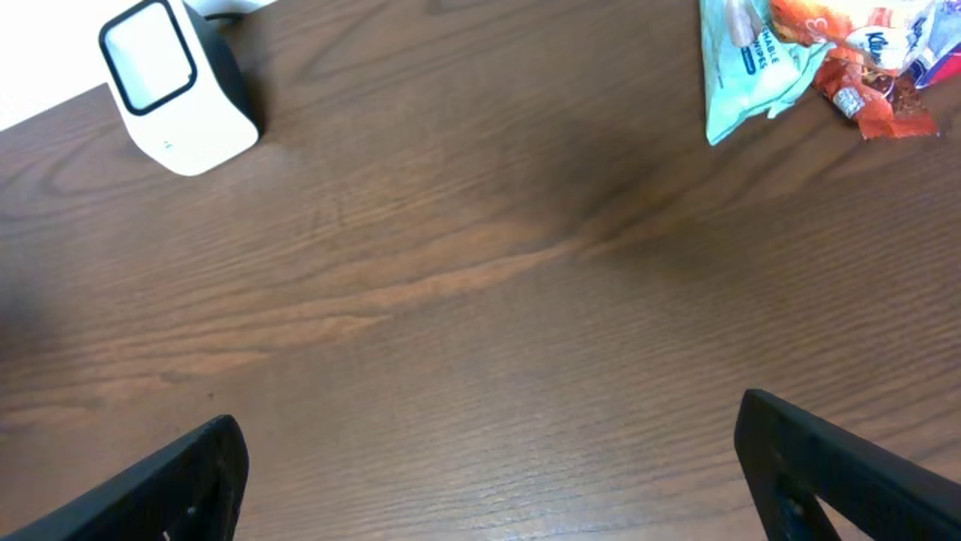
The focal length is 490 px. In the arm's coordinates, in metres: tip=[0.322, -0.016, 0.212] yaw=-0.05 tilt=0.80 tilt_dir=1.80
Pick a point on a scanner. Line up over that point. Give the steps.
Scanner: pixel (162, 90)
Spot straight below the gripper: (576, 440)
Offset right in the image ≈ -0.299 m
Offset up in the image ≈ 0.255 m
Image right, in the arm's axes = (cos(yaw), sin(yaw)) = (cos(-0.05), sin(-0.05)) = (0.999, -0.050)
Image up, in the arm's axes = (-sin(yaw), cos(yaw)) = (0.050, 0.999)
Move = offset right * image right + offset up * image up = -0.299 * (0.999, -0.050) + 0.255 * (0.050, 0.999) = (-0.286, 0.270) m
Target = tip + move = (0.322, -0.016) + (-0.286, 0.270) = (0.036, 0.254) m
Length of the move = sqrt((-0.286)^2 + 0.270^2) = 0.393 m
Lined up already (within 0.02 m)? 0.393 >= 0.02, so no
